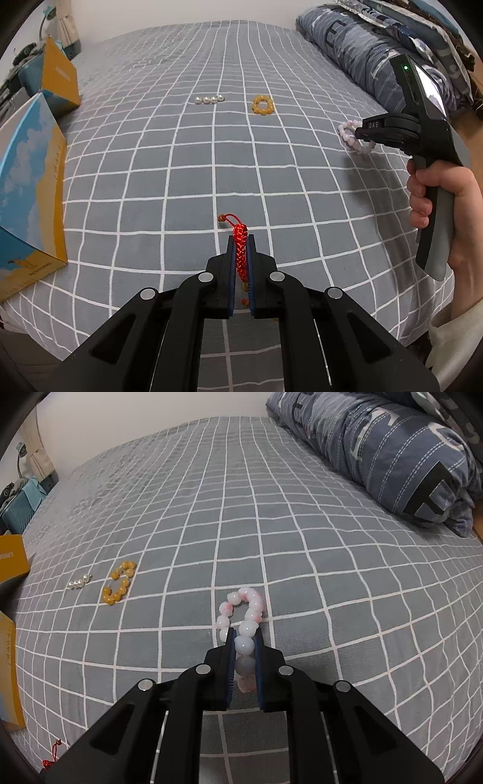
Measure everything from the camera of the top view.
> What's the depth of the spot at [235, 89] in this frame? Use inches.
About 12.4 inches.
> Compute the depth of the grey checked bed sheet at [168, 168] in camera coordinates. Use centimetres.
I'd say 19.4 centimetres.
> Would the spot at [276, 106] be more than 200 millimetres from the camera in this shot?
Yes.
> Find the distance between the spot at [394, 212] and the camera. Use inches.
Somewhere near 7.7 inches.
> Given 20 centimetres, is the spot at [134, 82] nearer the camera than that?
No.
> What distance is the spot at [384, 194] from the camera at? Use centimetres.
Roughly 20.9 centimetres.
